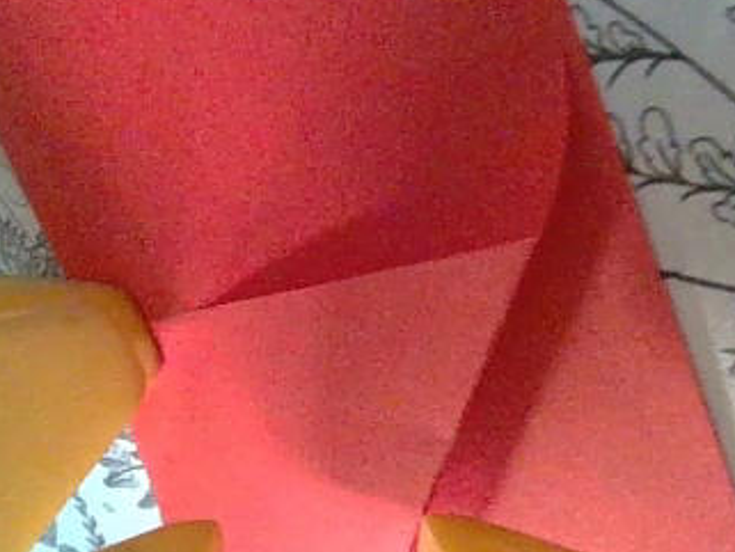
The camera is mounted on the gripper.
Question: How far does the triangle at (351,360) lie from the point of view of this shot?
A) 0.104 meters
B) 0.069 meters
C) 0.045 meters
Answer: A

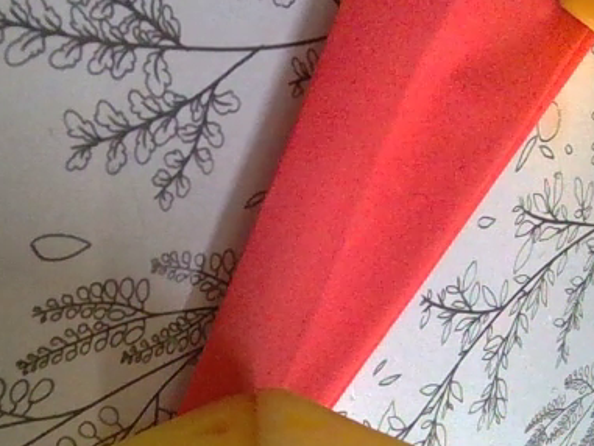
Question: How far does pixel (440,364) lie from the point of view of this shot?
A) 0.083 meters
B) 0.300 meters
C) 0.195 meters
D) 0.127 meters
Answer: D

